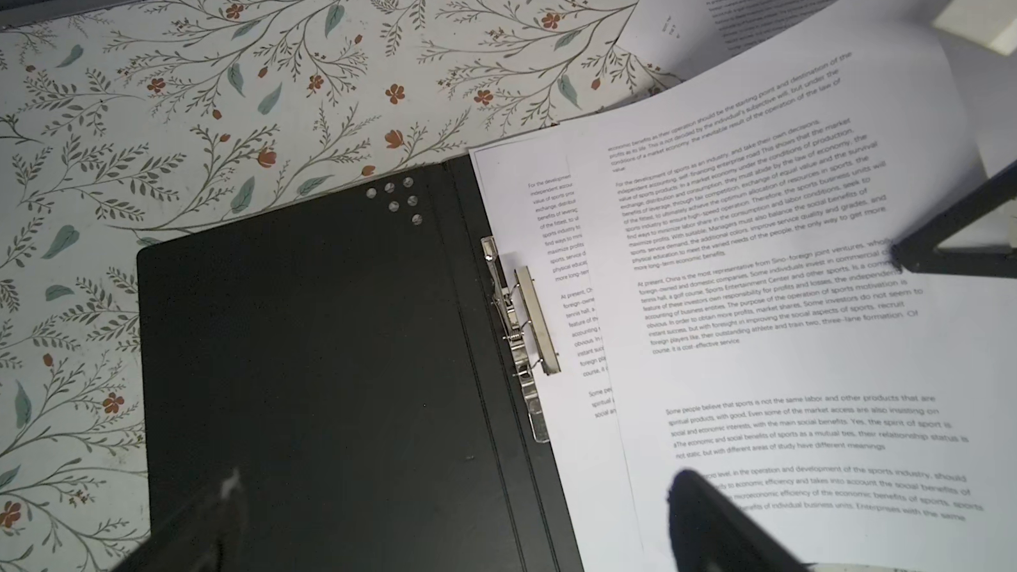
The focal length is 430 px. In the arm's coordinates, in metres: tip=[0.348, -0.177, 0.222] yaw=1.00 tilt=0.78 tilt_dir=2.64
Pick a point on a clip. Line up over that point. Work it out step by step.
Clip: at (532, 315)
Where the gripper would land: (472, 430)
Error right in the picture ≈ 0.041 m
Error up in the picture ≈ 0.068 m
Picture right, in the arm's axes = (cos(yaw), sin(yaw)) = (cos(1.00), sin(1.00)) = (0.540, 0.841)
Picture up, in the arm's axes = (-sin(yaw), cos(yaw)) = (-0.841, 0.540)
Move = error right × picture right + error up × picture up = 0.041 × (0.540, 0.841) + 0.068 × (-0.841, 0.540) = (-0.035, 0.071) m
New position = tip + move = (0.348, -0.177) + (-0.035, 0.071) = (0.313, -0.106) m
Distance to move = √((-0.035)² + 0.071²) = 0.079 m
Lined up already (within 0.02 m)? 0.079 ≥ 0.02, so no
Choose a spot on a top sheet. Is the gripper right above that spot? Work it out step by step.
Top sheet: at (772, 278)
Where the gripper would land: (472, 430)
Error right in the picture ≈ 0.199 m
Error up in the picture ≈ 0.088 m
Picture right, in the arm's axes = (cos(yaw), sin(yaw)) = (cos(1.00), sin(1.00)) = (0.540, 0.841)
Picture up, in the arm's axes = (-sin(yaw), cos(yaw)) = (-0.841, 0.540)
Move = error right × picture right + error up × picture up = 0.199 × (0.540, 0.841) + 0.088 × (-0.841, 0.540) = (0.033, 0.215) m
New position = tip + move = (0.348, -0.177) + (0.033, 0.215) = (0.381, 0.038) m
Distance to move = √(0.033² + 0.215²) = 0.218 m
Lined up (within 0.02 m)? 0.218 ≥ 0.02, so no
